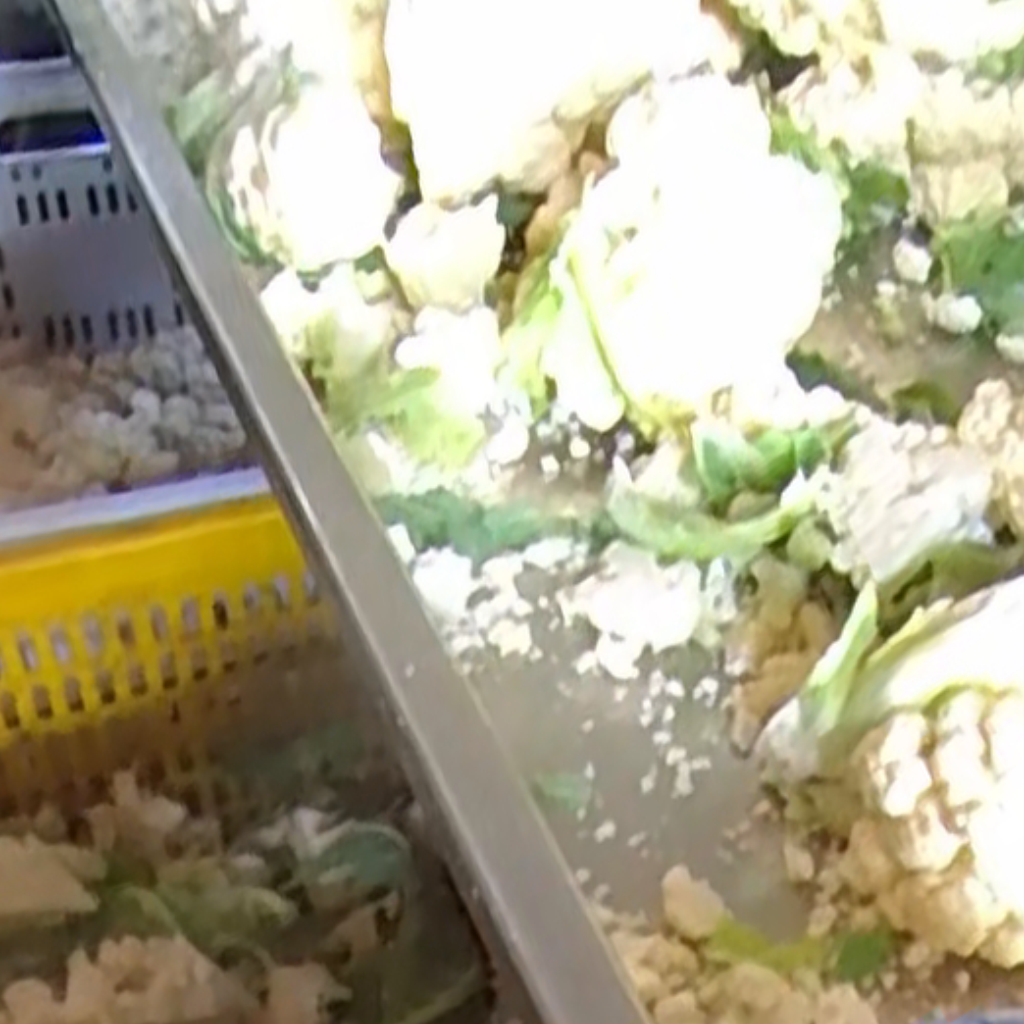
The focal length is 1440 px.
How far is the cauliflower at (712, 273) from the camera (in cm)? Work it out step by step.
Opposite edges: (689, 77), (689, 418)
Real size ≈ 12.1 cm
Size in pixels = 418 − 77 = 341 px
Distance from the camera = focal length × real size ÷ size in pixels = 1440 × 12.1 ÷ 341 = 51.1 cm
